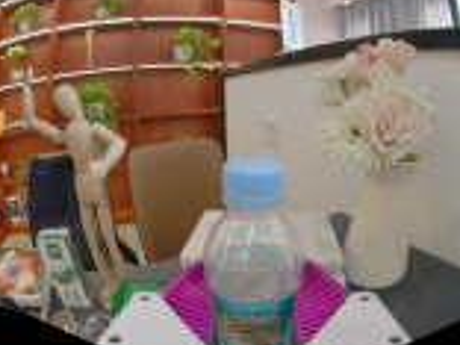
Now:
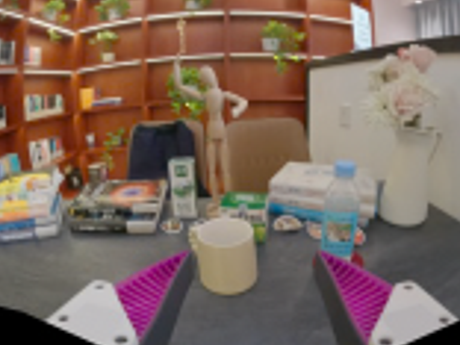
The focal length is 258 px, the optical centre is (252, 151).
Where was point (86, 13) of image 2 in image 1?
[2, 25]
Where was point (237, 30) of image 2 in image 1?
[147, 39]
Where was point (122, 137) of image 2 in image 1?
hidden
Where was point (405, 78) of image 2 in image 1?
[382, 86]
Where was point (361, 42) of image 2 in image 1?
[291, 43]
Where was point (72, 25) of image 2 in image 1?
out of view
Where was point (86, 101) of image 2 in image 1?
out of view
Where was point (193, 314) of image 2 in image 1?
out of view
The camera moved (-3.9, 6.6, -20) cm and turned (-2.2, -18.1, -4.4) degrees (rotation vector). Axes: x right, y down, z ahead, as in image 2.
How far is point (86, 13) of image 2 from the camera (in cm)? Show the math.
Same point in image 1: (2, 25)
Lens distortion: too large to triangulate
Estimated depth ≈ 209.8 cm
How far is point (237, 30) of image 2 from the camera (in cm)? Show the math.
Same point in image 1: (147, 39)
Lens distortion: too large to triangulate
Estimated depth ≈ 237.0 cm
